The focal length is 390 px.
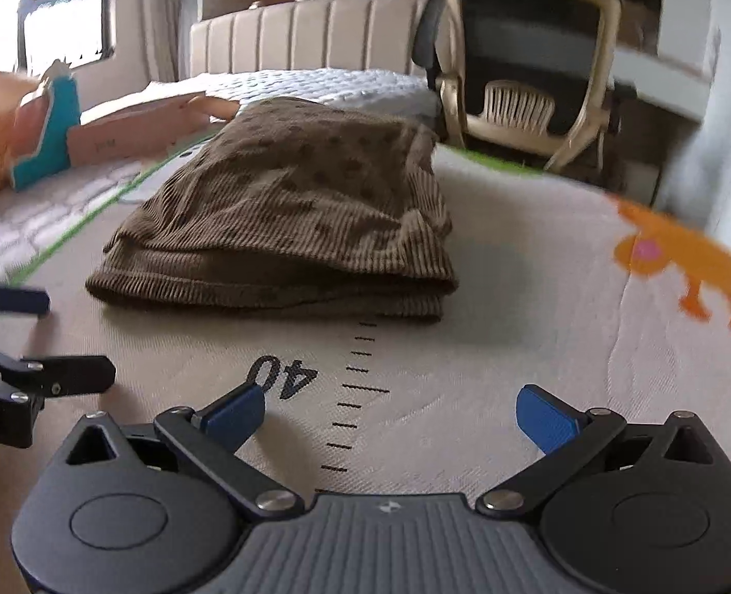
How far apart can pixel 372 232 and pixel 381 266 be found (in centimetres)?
2.9

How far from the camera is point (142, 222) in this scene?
217 mm

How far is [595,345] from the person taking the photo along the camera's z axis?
166 mm

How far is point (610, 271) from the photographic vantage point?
0.215m

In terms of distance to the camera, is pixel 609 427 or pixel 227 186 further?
pixel 227 186

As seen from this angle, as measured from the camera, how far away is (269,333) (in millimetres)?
183

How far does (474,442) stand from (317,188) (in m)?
0.173

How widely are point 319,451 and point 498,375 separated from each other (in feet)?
0.267

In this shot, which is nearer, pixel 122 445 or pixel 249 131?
pixel 122 445

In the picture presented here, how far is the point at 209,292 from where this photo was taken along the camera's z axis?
0.186 m

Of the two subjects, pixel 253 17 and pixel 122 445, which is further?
pixel 253 17

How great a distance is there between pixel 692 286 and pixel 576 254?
98 millimetres

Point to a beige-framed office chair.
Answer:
(528, 60)

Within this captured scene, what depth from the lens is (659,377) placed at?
0.145 meters

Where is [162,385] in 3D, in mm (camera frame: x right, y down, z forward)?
(-95, 41, 158)

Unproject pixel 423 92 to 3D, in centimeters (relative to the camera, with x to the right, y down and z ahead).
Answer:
(15.3, -56.6, 95.1)

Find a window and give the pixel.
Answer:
(63, 2)

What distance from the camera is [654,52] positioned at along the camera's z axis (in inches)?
36.15

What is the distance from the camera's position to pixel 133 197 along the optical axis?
1.104ft
